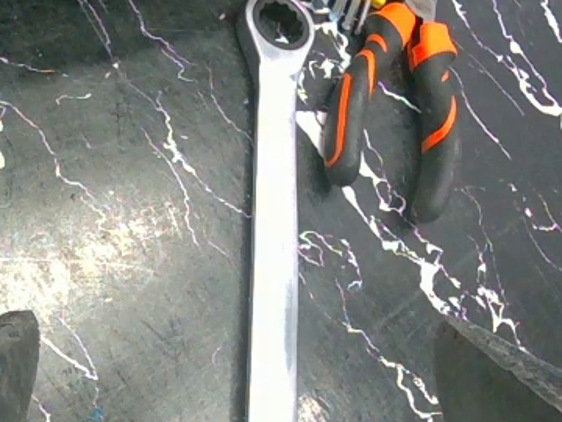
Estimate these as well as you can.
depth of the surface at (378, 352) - 26.2 centimetres
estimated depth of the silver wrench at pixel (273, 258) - 24.7 centimetres
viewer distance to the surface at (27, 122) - 22.9 centimetres
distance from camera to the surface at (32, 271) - 21.2 centimetres
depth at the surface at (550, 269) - 32.0 centimetres
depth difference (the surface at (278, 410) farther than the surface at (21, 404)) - 9.1 centimetres
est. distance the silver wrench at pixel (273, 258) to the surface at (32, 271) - 8.5 centimetres
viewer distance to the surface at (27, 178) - 22.2 centimetres
